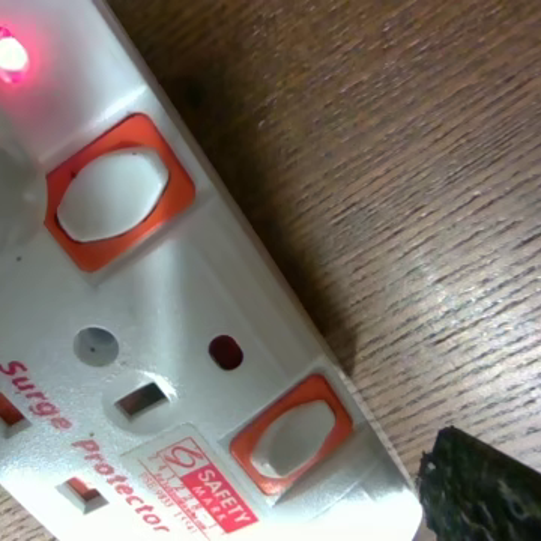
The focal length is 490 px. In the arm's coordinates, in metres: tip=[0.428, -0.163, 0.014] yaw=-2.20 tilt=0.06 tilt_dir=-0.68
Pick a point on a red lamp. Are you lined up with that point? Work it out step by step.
Red lamp: at (2, 54)
Where the gripper would land: (198, 448)
Offset right in the picture ≈ -0.028 m
Offset up in the picture ≈ 0.070 m
Picture right, in the arm's axes = (cos(yaw), sin(yaw)) = (cos(-2.20), sin(-2.20)) = (-0.589, -0.808)
Picture up, in the arm's axes = (-sin(yaw), cos(yaw)) = (0.808, -0.589)
Move = offset right · picture right + offset up · picture up = -0.028 · (-0.589, -0.808) + 0.070 · (0.808, -0.589) = (0.073, -0.019) m
New position = tip + move = (0.428, -0.163) + (0.073, -0.019) = (0.501, -0.182) m
Length of the move = √(0.073² + (-0.019)²) = 0.075 m
Lined up (within 0.02 m)? 0.075 ≥ 0.02, so no
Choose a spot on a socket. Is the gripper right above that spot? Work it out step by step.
Socket: at (145, 361)
Where the gripper would land: (198, 448)
Offset right in the picture ≈ -0.009 m
Offset up in the picture ≈ 0.024 m
Picture right, in the arm's axes = (cos(yaw), sin(yaw)) = (cos(-2.20), sin(-2.20)) = (-0.589, -0.808)
Picture up, in the arm's axes = (-sin(yaw), cos(yaw)) = (0.808, -0.589)
Move = offset right · picture right + offset up · picture up = -0.009 · (-0.589, -0.808) + 0.024 · (0.808, -0.589) = (0.025, -0.007) m
New position = tip + move = (0.428, -0.163) + (0.025, -0.007) = (0.453, -0.170) m
Length of the move = √(0.025² + (-0.007)²) = 0.026 m
Lined up (within 0.02 m)? 0.026 ≥ 0.02, so no
